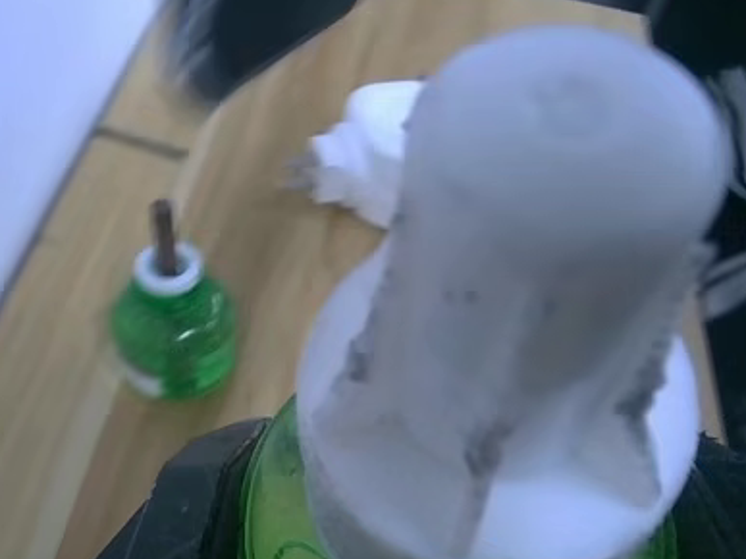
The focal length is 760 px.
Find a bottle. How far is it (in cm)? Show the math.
Position in the image: (174, 317)
Edges: (118, 299), (230, 299)
Apparent size = 230 − 118 = 112 px
Actual size ≈ 3.7 cm
Depth = focal length × actual size / apparent size = 760 × 3.7 / 112 = 25.1 cm
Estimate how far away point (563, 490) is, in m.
0.062
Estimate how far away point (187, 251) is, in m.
0.246
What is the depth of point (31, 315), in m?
0.291
